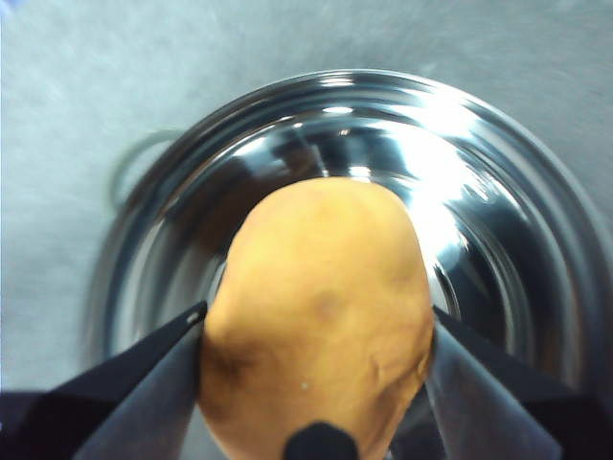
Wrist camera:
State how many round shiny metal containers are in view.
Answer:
One
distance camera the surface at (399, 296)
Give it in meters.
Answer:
0.106m
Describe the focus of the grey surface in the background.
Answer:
Blurry and out of focus
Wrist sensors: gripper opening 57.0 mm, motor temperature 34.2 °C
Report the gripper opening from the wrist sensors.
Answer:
The gripper opening is 57.0 mm.
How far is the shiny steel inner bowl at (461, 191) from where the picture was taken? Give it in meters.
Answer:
0.234m
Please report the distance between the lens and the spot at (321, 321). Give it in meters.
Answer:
0.099m
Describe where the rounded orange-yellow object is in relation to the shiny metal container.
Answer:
The orange-yellow object is in or just above the shiny metal container.
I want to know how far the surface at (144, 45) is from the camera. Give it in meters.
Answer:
0.467m
